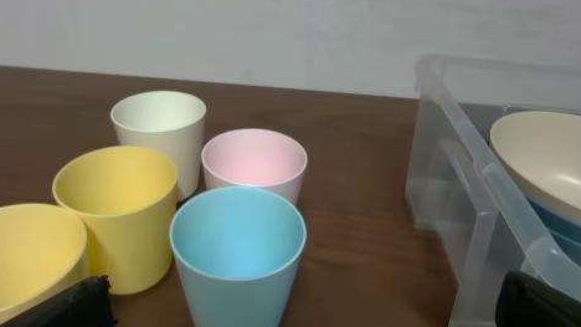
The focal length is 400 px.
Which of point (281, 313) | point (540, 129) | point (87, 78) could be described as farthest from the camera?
point (87, 78)

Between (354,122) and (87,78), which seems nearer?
(354,122)

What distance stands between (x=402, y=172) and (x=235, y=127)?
20.8cm

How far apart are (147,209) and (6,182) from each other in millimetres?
228

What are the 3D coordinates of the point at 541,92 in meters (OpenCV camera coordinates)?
(0.236, -0.066, 0.370)

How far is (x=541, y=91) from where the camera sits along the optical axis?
1.213ft

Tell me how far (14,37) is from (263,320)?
1.938ft

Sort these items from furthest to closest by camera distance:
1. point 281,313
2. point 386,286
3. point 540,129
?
1. point 540,129
2. point 386,286
3. point 281,313

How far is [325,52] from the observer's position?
0.58 m

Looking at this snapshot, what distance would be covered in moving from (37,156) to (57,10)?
0.852ft

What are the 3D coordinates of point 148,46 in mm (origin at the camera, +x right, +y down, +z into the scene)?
(-207, -170, 586)

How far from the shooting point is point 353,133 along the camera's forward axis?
20.08 inches

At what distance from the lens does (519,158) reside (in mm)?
360

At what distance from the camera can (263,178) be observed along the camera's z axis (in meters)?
0.34

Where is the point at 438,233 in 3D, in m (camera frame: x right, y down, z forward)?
(0.132, 0.062, 0.358)

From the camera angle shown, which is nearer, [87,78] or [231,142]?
[231,142]

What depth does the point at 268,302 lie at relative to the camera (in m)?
0.22

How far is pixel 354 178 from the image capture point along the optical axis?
429 millimetres

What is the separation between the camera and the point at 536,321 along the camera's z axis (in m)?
0.07

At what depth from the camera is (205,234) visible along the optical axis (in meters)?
0.26

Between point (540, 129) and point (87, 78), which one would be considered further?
point (87, 78)

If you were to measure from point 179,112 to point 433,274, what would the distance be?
26.3 centimetres

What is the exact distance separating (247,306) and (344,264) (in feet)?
0.42
